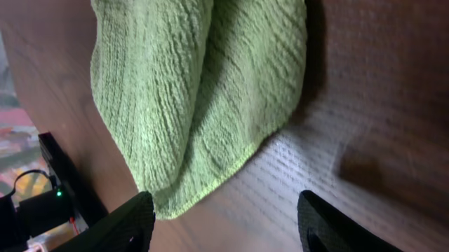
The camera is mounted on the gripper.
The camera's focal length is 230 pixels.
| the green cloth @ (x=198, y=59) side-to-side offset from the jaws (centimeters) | 1.2 to the left |
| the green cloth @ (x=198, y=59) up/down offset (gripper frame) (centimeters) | 5.4 up |
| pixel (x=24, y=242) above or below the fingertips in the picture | below |
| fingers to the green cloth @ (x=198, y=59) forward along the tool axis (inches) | 1.7 |
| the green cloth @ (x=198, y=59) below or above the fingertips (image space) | above |
